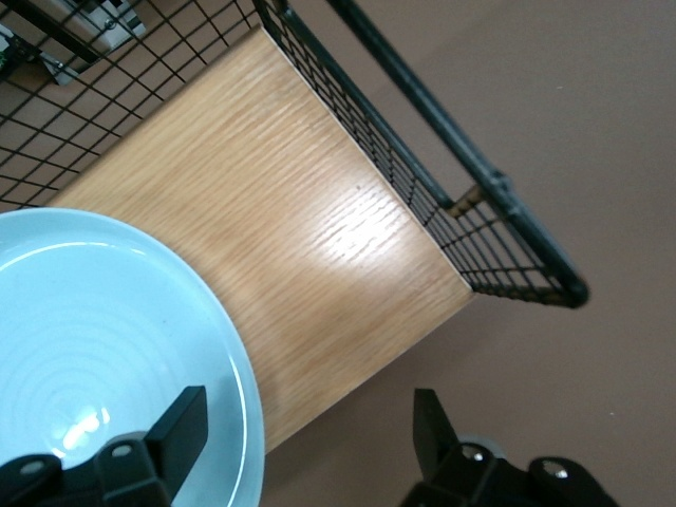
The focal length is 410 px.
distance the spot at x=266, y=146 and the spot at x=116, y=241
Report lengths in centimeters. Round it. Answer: Approx. 8 centimetres
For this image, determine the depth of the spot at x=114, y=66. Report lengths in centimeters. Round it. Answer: Approx. 35 centimetres
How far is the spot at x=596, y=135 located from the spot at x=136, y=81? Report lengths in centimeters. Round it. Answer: Approx. 38 centimetres
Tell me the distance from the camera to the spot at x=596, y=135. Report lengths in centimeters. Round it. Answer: Approx. 32 centimetres
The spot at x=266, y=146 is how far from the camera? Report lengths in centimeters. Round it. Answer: Approx. 18 centimetres
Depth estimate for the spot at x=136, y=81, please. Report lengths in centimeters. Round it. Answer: Approx. 34 centimetres
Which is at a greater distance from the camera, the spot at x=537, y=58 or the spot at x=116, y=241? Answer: The spot at x=537, y=58
